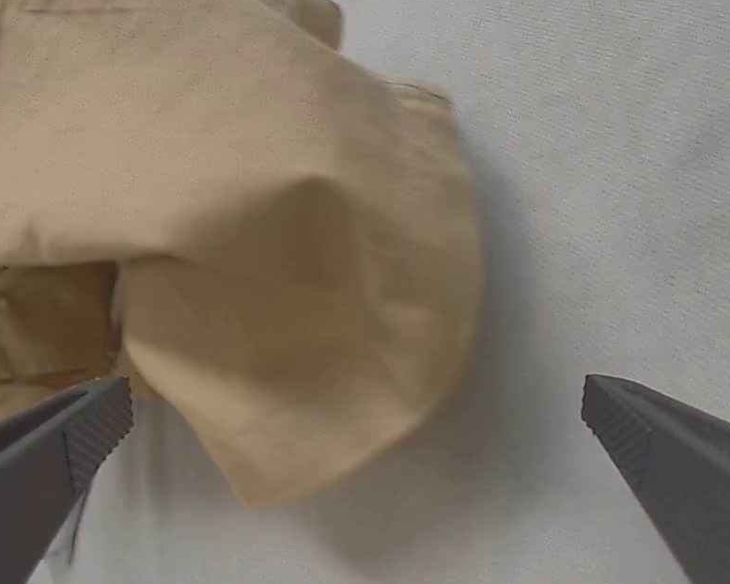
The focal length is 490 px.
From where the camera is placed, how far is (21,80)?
142 mm

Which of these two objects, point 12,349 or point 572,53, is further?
point 12,349

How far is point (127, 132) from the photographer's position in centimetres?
12.2

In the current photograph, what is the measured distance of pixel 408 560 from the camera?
6.35 inches

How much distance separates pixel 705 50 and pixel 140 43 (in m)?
0.17

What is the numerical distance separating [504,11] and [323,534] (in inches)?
8.50

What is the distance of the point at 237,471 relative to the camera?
0.452 feet

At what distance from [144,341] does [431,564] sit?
112 millimetres

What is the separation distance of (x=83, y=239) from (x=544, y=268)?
13.5 centimetres

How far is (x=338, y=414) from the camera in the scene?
0.432ft

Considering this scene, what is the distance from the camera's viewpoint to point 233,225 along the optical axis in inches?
4.30

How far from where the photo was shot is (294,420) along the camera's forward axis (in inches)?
5.18

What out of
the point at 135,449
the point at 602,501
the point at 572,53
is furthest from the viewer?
the point at 135,449

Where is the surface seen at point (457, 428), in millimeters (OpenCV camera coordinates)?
(29, 44, 159)

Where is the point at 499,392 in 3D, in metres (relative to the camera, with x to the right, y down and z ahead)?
(0.041, 0.032, 0.151)

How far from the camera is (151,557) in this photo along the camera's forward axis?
27.7 centimetres

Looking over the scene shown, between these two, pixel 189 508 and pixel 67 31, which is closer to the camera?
pixel 67 31

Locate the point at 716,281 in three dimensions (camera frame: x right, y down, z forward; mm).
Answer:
(87, 2, 109)

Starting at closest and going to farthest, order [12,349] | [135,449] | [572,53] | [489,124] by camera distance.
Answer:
1. [572,53]
2. [489,124]
3. [12,349]
4. [135,449]

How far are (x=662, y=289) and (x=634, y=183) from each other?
31 mm

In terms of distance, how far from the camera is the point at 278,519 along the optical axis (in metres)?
0.21

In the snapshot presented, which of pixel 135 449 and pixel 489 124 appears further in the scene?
pixel 135 449
